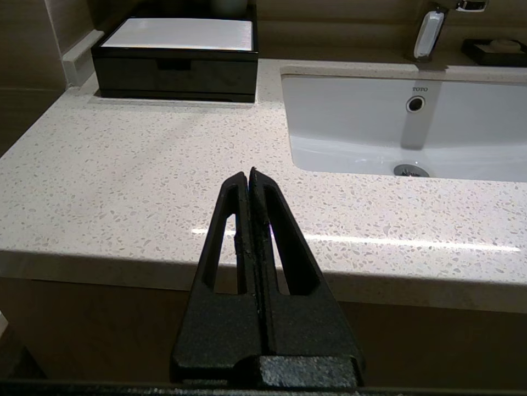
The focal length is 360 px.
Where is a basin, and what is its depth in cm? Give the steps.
Location: (471, 127)
Endpoints: (424, 168), (428, 80)
Apparent size = sqrt((428 - 424)^2 + (168 - 80)^2) = 88 px
Actual size: about 15.0 cm
Depth = focal length * actual size / apparent size = 360 * 15.0 / 88 = 61.4 cm
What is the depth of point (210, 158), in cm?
38.8
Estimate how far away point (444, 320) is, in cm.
30.8
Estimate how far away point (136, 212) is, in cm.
32.5
